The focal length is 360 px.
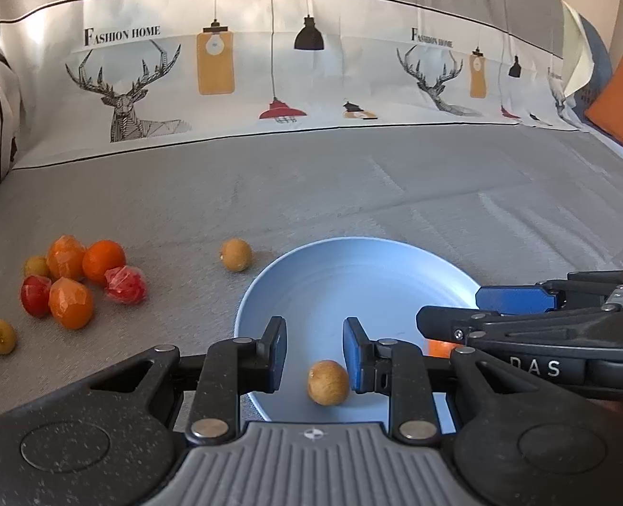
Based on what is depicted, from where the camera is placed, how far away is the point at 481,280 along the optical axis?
31.3 centimetres

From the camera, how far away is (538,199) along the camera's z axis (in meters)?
0.46

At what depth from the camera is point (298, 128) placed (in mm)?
520

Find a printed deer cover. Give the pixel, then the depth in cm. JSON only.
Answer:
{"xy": [136, 89], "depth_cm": 47.1}

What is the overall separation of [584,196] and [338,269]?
52.7 cm

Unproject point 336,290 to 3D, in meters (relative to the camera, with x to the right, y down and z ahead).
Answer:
(0.020, 0.030, 0.281)

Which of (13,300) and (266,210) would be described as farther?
(266,210)

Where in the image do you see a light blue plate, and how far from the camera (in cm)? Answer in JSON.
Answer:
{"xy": [364, 275], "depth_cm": 29.4}

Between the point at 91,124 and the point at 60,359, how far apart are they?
40.0cm

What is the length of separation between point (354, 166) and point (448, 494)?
433 mm

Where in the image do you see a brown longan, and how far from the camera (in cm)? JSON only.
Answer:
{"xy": [329, 382], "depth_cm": 20.1}

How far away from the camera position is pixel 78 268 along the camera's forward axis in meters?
0.24

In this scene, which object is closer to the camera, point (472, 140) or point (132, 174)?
point (132, 174)

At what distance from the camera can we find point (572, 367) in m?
0.09

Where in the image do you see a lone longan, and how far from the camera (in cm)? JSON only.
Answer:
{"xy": [236, 255], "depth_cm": 28.4}

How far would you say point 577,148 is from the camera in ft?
2.29

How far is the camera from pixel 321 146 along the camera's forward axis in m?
0.48

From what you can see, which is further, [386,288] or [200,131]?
[200,131]

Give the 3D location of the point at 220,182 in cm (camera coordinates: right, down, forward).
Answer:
(-10.3, -7.9, 38.9)

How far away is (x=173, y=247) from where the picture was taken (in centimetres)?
30.4

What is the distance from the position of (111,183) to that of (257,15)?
0.37 m
